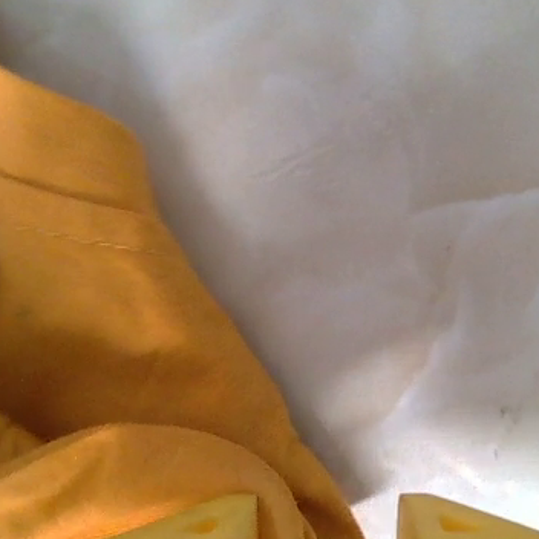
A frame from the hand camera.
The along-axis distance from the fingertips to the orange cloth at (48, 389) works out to 2.8 cm.
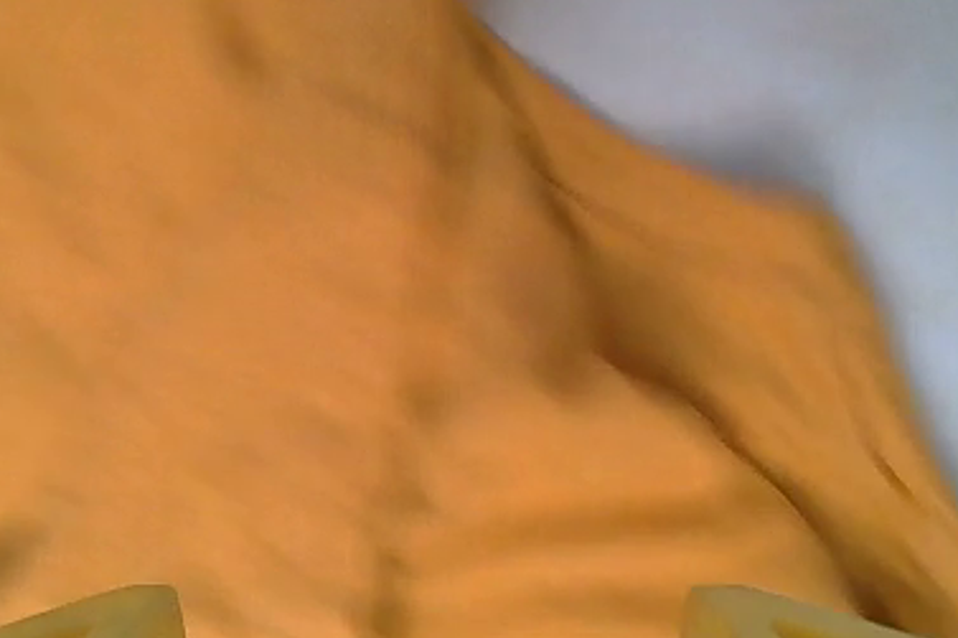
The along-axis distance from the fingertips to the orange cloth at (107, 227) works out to 16.3 cm.
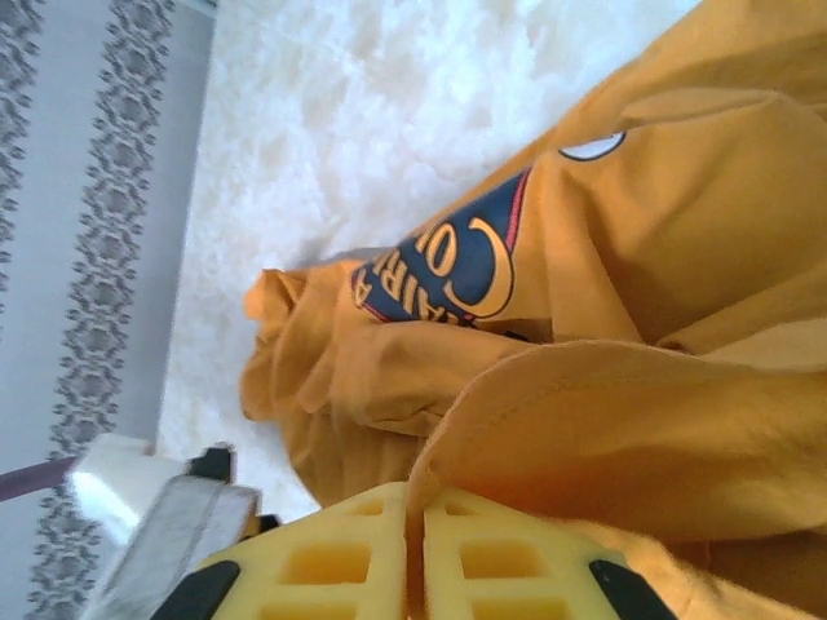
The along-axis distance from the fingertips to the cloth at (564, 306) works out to 7.3 cm.
